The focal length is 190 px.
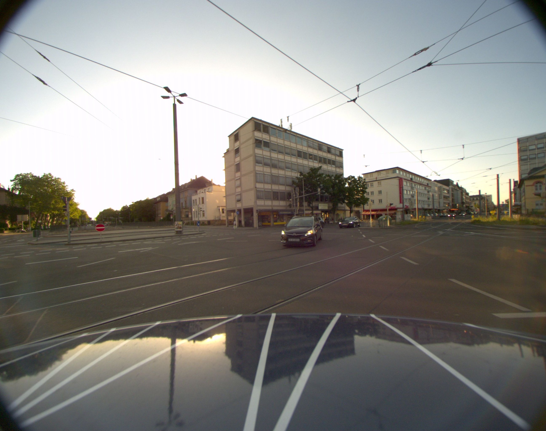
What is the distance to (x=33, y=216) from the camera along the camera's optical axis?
63.1 metres

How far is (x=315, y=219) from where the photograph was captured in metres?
11.9

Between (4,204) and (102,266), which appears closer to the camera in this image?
(102,266)

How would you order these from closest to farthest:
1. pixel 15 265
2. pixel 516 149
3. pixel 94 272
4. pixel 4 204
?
pixel 94 272 < pixel 15 265 < pixel 4 204 < pixel 516 149

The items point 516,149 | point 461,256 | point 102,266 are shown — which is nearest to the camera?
point 461,256

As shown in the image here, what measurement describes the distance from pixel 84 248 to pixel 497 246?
2352cm

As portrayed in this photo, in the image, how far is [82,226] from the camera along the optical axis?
105 feet

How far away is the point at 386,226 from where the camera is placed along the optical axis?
23.5 metres

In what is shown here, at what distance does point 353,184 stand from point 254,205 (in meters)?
24.5

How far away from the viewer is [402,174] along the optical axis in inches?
2348

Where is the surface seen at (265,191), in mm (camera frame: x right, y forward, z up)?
(-1482, 35297, 4838)

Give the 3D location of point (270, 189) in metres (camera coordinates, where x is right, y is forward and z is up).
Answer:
(-0.60, 36.00, 5.29)

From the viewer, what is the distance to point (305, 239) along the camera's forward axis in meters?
10.0

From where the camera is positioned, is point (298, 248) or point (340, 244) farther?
point (340, 244)

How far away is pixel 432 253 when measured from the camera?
7.76 metres

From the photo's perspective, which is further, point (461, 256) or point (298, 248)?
point (298, 248)

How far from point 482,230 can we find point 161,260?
23588mm

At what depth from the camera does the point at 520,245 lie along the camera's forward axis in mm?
8820

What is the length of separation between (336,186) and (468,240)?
30268mm

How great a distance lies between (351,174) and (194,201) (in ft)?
152

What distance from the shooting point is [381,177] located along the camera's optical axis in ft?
200

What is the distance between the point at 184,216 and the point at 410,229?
64.7m

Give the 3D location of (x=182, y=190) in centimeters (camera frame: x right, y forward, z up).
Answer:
(-3466, 7245, 1004)
